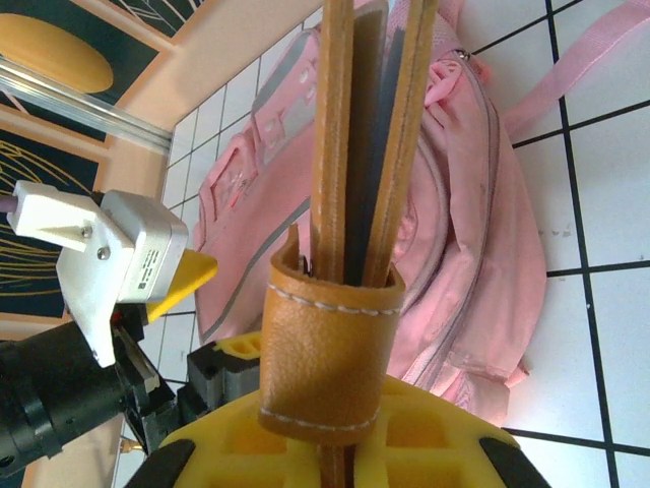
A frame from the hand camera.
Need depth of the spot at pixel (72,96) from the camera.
approximately 0.748 m
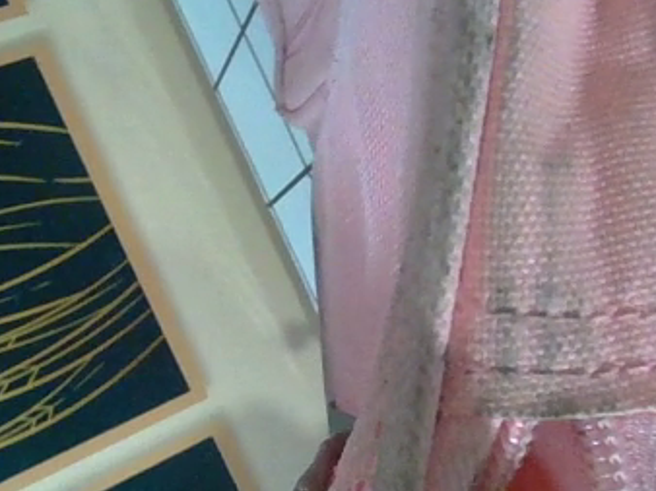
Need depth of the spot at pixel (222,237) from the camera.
approximately 0.676 m
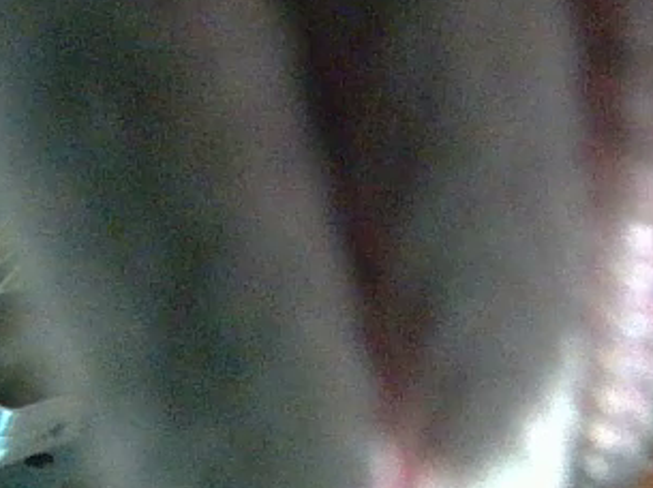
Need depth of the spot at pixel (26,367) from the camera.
approximately 0.233 m
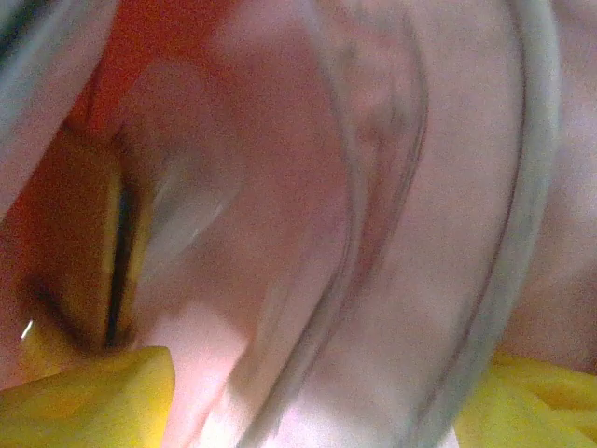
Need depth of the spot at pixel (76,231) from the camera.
approximately 0.094 m
